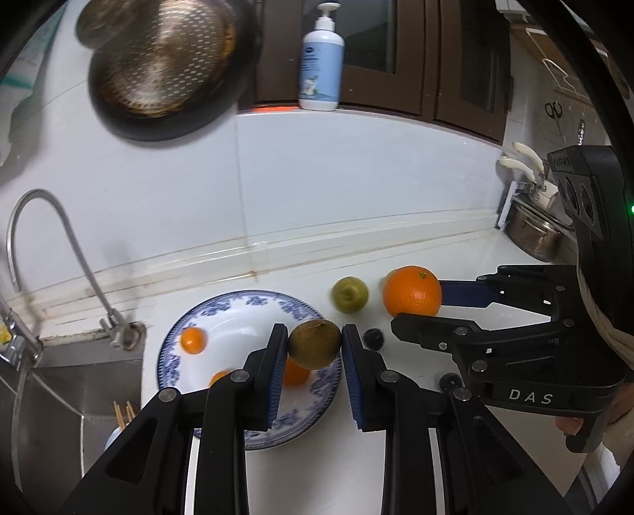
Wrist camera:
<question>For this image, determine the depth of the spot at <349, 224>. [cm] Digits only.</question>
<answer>41.6</answer>
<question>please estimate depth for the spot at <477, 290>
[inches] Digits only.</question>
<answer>5.5</answer>
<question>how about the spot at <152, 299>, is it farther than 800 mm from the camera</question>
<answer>no</answer>
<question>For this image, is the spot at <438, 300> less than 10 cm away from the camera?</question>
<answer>no</answer>
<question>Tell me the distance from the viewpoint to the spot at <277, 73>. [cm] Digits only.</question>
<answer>27.8</answer>
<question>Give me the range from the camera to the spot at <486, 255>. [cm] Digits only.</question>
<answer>46.5</answer>
